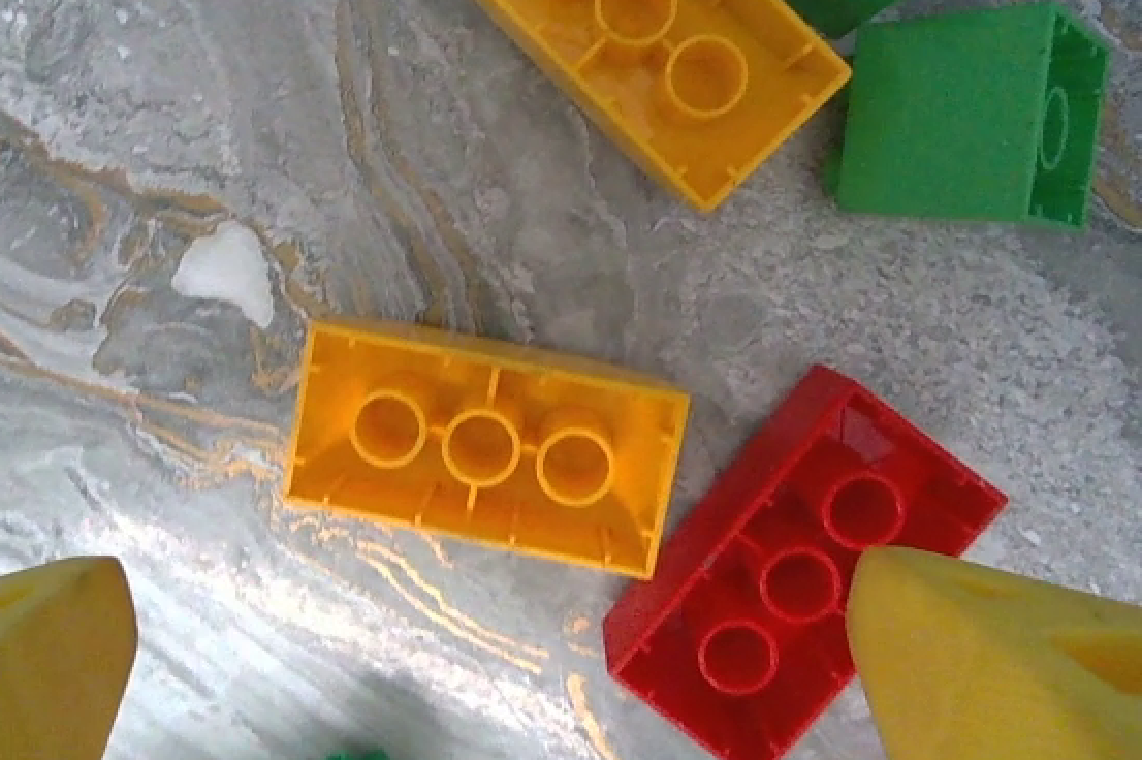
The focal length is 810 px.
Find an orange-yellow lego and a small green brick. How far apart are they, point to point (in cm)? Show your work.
Orange-yellow lego: at (496, 442), depth ~ 13.9 cm
Small green brick: at (973, 106), depth ~ 12.0 cm
Offset across the image ~ 9.0 cm
Depth offset = 13.9 - 12.0 = 1.9 cm
Total distance = sqrt(offset across the image**2 + depth offset**2) = sqrt(9.0**2 + 1.9**2) = 9.2 cm
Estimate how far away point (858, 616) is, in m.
0.09
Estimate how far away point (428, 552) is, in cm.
16.0
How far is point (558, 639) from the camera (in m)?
0.16
